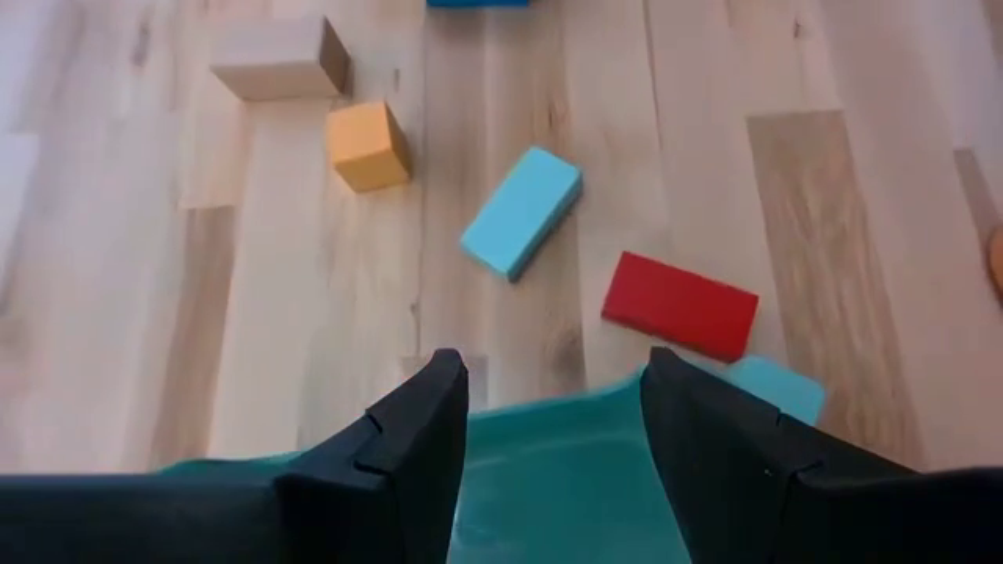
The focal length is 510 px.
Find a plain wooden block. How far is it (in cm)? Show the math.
Pixel: (279, 60)
Endpoints: (210, 63), (346, 54)
Apparent span = sqrt((346 - 210)**2 + (63 - 54)**2) = 136 px
Real span ~ 6.8 cm
Depth = focal length * real span / apparent span = 510 * 6.8 / 136 = 25.5 cm
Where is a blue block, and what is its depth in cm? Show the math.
Pixel: (535, 196)
Endpoints: (485, 263), (561, 160)
Apparent span = sqrt((561 - 485)**2 + (263 - 160)**2) = 128 px
Real span ~ 6.1 cm
Depth = focal length * real span / apparent span = 510 * 6.1 / 128 = 24.3 cm
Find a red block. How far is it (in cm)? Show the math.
Pixel: (674, 304)
Endpoints: (611, 285), (750, 331)
Apparent span = sqrt((750 - 611)**2 + (331 - 285)**2) = 146 px
Real span ~ 5.9 cm
Depth = focal length * real span / apparent span = 510 * 5.9 / 146 = 20.6 cm
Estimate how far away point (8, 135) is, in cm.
29.6
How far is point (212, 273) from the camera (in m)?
0.257
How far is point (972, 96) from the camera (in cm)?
24.2
